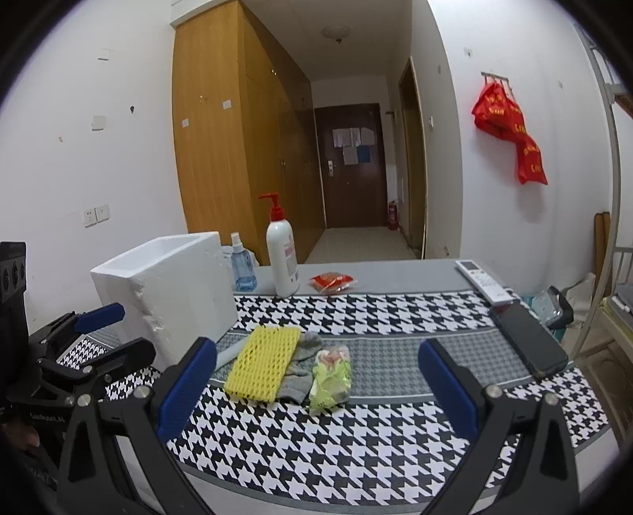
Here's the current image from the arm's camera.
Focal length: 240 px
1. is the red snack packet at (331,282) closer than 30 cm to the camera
no
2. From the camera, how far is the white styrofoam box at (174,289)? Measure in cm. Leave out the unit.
27.2
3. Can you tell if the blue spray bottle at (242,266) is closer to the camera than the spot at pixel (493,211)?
yes
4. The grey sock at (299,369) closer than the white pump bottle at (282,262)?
yes
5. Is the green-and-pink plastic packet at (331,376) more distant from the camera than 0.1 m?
yes
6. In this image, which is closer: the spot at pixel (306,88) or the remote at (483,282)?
remote at (483,282)
